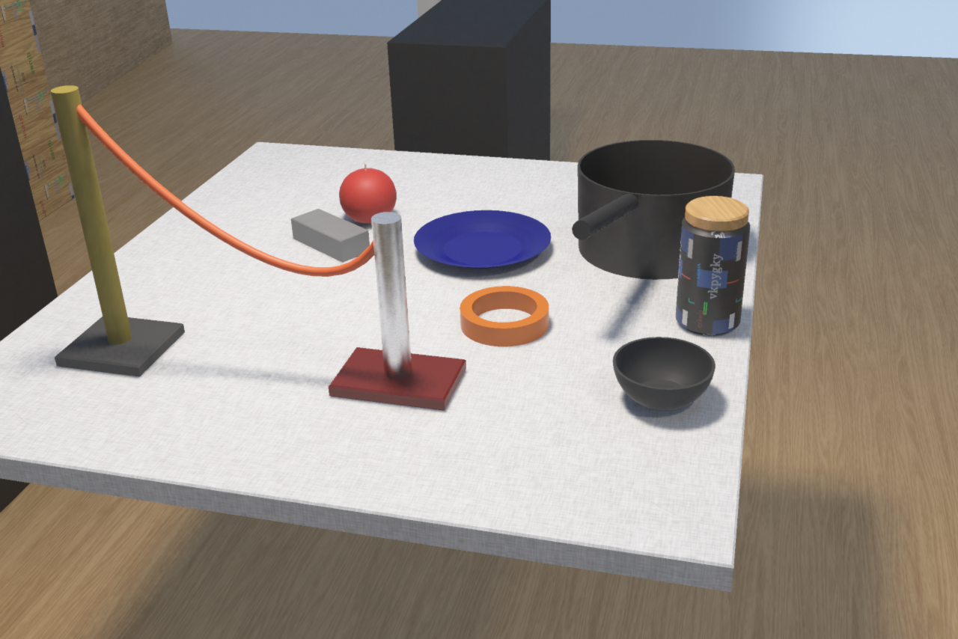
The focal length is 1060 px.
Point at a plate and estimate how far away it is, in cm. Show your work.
Position in the image: (482, 239)
Opposite edges: (414, 239), (550, 239)
Size in the image = 550 - 414 = 136 px
Actual size ≈ 18.2 cm
Depth = focal length × actual size / size in the image = 1060 × 18.2 / 136 = 141.9 cm
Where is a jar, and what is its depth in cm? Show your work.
Position in the image: (712, 265)
Opposite edges: (705, 334), (719, 196)
Size in the image = √((719 - 705)² + (334 - 196)²) = 139 px
Actual size ≈ 15.6 cm
Depth = focal length × actual size / size in the image = 1060 × 15.6 / 139 = 119.0 cm
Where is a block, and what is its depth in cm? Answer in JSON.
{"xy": [330, 235], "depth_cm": 140.2}
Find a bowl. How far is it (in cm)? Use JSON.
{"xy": [663, 371], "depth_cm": 112.3}
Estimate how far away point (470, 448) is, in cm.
103.0
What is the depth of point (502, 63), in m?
2.75
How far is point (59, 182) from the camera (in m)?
3.92
